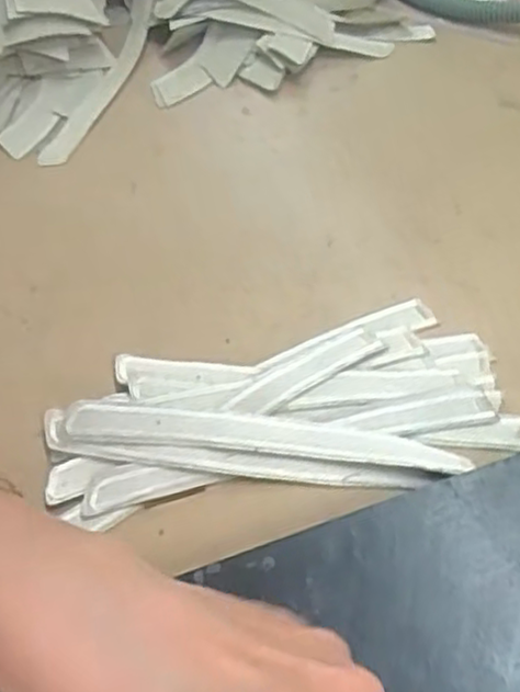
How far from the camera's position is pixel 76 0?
52.1 cm

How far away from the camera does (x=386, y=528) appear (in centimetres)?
31.8

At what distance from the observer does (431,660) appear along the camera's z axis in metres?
0.289

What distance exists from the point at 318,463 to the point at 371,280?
0.381ft

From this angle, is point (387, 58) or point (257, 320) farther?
point (387, 58)

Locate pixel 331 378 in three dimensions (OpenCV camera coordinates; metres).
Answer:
(0.035, 0.015, 0.372)

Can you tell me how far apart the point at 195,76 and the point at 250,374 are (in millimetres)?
261

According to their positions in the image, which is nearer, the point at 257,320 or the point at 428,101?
the point at 257,320

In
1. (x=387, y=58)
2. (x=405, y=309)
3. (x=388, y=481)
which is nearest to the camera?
(x=388, y=481)

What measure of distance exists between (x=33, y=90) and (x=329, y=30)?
218 millimetres

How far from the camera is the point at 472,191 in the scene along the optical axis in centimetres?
44.4

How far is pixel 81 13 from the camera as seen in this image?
0.521 meters

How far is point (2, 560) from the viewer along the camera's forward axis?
226 millimetres

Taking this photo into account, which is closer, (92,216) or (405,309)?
(405,309)

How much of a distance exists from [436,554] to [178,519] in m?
0.116

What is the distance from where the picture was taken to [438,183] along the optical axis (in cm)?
45.9

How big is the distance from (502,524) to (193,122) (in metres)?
0.332

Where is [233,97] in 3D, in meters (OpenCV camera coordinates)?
(-0.019, -0.175, 0.516)

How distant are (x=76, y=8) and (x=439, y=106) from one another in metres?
0.264

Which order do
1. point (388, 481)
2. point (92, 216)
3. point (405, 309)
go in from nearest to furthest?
point (388, 481) < point (405, 309) < point (92, 216)

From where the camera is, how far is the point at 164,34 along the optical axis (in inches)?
21.48

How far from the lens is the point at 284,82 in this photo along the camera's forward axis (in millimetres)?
514

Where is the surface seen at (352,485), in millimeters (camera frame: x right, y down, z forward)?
(42, 61, 349)
